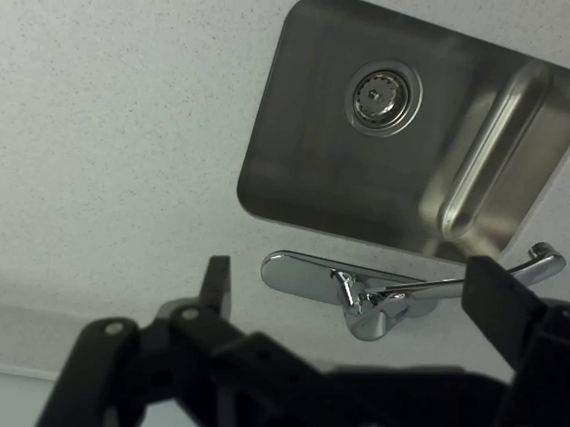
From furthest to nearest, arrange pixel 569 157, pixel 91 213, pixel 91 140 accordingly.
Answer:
pixel 569 157
pixel 91 213
pixel 91 140

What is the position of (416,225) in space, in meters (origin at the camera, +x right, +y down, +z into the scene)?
(0.222, 0.020, 0.751)

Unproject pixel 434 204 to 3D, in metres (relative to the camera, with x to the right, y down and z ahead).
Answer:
(0.252, -0.014, 0.750)

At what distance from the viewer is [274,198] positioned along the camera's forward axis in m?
0.659

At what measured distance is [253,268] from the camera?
0.583 meters

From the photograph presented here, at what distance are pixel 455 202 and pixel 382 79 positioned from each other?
24.0 cm

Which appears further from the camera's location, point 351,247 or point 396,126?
point 396,126

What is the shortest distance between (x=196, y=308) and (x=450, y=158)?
0.680 metres

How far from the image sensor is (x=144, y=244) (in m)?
0.553

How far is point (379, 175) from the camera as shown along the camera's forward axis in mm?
721

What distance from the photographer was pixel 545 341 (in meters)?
0.099

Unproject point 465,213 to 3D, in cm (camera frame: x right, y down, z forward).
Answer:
(29.4, 0.1, 73.0)

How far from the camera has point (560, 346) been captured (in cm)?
9.7

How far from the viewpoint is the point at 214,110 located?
0.485 metres

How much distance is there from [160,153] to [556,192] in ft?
1.641

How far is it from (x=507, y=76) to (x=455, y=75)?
7.6cm

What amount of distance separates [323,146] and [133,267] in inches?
13.27

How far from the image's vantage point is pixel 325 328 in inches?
25.28

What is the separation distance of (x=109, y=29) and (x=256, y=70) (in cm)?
15.6

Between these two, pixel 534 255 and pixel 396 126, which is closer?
pixel 534 255

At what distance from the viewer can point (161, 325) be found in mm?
116

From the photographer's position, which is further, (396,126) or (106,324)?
(396,126)

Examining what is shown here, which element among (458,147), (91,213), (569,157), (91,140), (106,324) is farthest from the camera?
(458,147)
